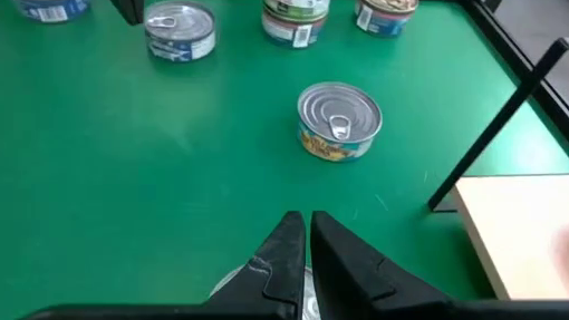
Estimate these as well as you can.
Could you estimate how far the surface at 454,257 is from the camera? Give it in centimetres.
The surface at 454,257 has a depth from the camera of 31.9 cm.
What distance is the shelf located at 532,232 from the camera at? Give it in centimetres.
The distance from the camera to the shelf located at 532,232 is 28.9 cm.
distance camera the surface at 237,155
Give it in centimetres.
In this image, the depth of the surface at 237,155 is roughly 36.0 cm.
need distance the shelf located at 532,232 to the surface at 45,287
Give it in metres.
The shelf located at 532,232 and the surface at 45,287 are 0.378 m apart.
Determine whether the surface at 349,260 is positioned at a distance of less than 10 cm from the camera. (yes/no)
Yes.
